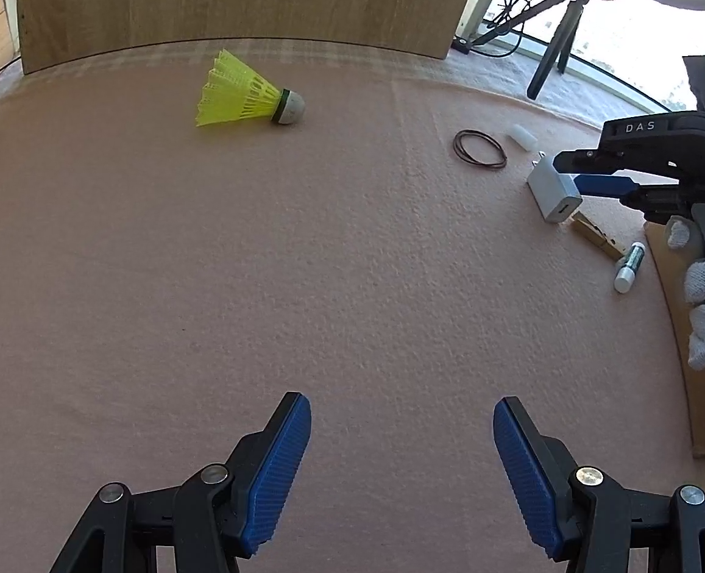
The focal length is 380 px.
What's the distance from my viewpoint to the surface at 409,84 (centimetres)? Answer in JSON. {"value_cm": 33.7}
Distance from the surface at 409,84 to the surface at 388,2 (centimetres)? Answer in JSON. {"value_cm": 11.3}
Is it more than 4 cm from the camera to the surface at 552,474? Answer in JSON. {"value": true}
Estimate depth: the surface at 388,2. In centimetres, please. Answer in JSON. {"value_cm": 32.8}
